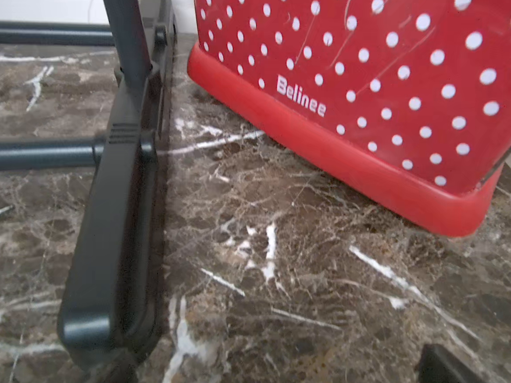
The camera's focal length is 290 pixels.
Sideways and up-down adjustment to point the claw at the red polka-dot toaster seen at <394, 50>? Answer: right: 6.0 cm and up: 8.2 cm
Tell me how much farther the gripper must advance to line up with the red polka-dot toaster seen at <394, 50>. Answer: 10.9 cm
